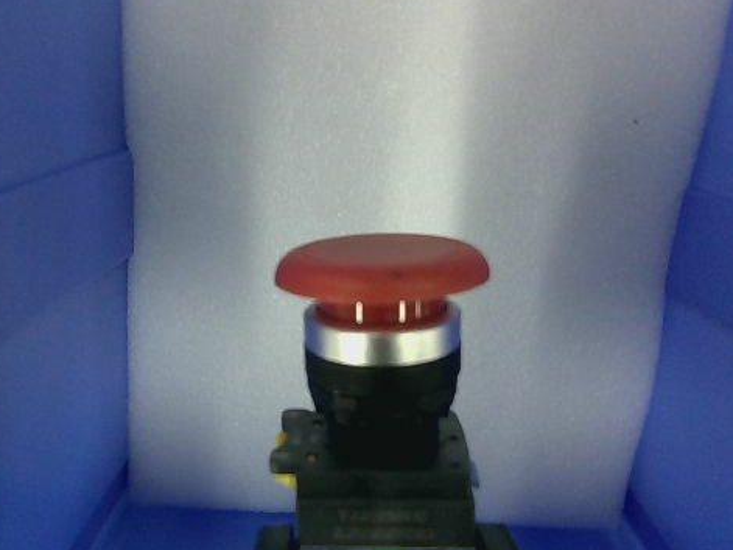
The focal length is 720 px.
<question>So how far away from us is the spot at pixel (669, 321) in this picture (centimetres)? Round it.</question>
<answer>Approx. 23 centimetres</answer>
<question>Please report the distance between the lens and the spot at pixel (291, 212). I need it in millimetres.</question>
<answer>Approx. 229 millimetres</answer>
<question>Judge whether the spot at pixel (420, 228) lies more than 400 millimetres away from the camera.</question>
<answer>No</answer>
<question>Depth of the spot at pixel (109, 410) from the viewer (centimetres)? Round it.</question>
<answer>Approx. 23 centimetres</answer>
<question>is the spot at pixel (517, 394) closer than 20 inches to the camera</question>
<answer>Yes</answer>
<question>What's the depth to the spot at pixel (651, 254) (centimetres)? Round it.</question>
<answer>Approx. 23 centimetres</answer>
